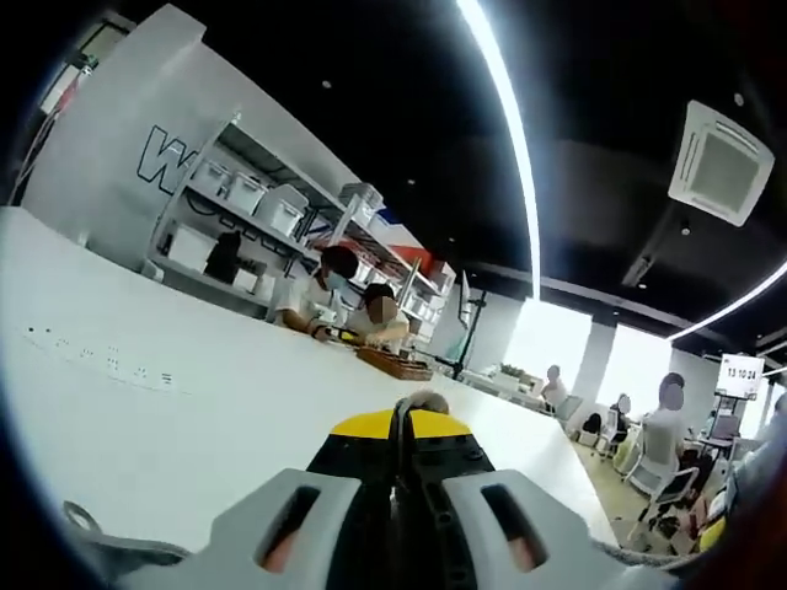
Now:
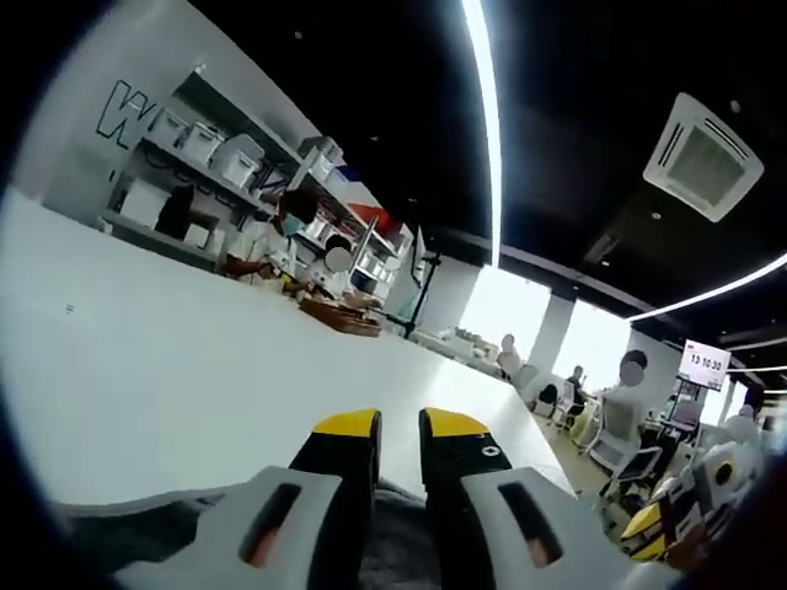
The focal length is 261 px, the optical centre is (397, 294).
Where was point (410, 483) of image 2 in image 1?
hidden
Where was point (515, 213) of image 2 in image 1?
[553, 244]
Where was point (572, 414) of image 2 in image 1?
[615, 442]
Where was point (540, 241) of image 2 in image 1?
[578, 270]
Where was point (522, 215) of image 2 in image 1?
[559, 246]
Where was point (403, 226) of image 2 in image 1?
[445, 265]
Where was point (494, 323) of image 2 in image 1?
[539, 356]
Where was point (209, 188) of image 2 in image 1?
[255, 234]
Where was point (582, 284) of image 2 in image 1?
[622, 309]
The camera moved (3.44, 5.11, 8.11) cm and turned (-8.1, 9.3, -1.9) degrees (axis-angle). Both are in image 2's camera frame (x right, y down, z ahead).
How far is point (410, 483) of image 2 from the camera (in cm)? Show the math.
Same point in image 1: hidden, so can't triangulate
Depth by eye ≈ 21.4 cm
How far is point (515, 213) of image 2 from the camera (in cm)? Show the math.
Same point in image 1: (553, 244)
Lens distortion: too large to triangulate
Depth by eye ≈ 343.5 cm
